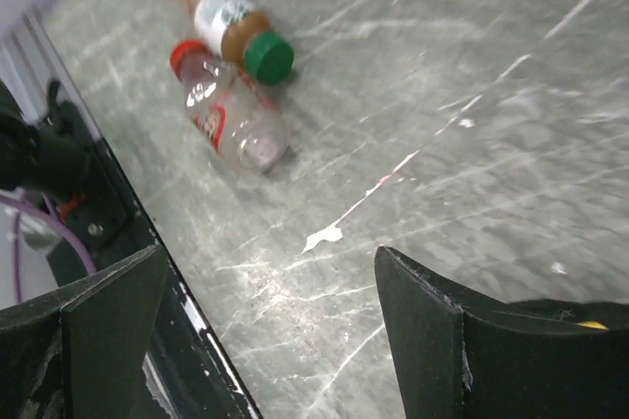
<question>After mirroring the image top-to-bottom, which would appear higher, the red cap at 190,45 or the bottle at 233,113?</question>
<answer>The bottle</answer>
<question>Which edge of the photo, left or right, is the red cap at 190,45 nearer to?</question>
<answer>Left</answer>
